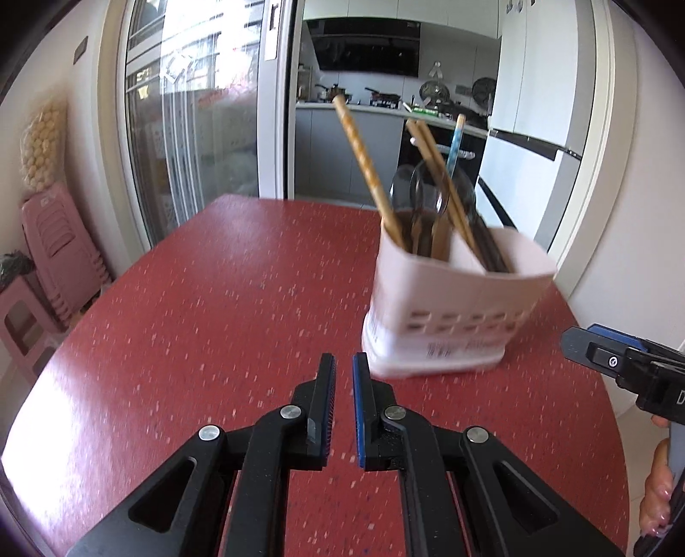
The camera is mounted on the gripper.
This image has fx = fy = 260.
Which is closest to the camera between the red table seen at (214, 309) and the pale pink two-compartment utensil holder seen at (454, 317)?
pale pink two-compartment utensil holder
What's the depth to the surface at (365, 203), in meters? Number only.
1.956
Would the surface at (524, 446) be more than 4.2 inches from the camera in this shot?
Yes.
